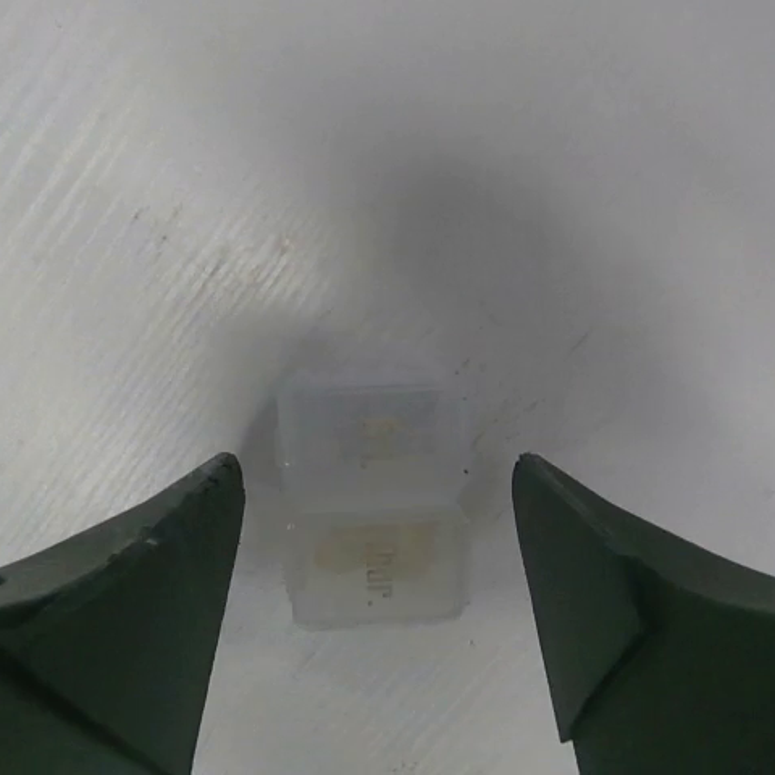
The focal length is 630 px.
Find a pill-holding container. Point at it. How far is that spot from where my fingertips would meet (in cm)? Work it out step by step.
Where the fingertips would meet: pixel (379, 466), depth ≈ 14.9 cm
Pill-holding container: pixel (373, 451), depth ≈ 15.7 cm
Forward = object depth - fingertip depth = 15.7 - 14.9 = 0.8 cm
Right of the fingertips ≈ -0.1 cm
Down from the fingertips ≈ -0.3 cm
Distance = sqrt(forward^2 + right^2 + down^2) = sqrt(0.8^2 + (-0.1)^2 + (-0.3)^2) = 0.9 cm
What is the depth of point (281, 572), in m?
0.162
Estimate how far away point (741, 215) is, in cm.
14.9
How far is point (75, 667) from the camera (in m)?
0.068
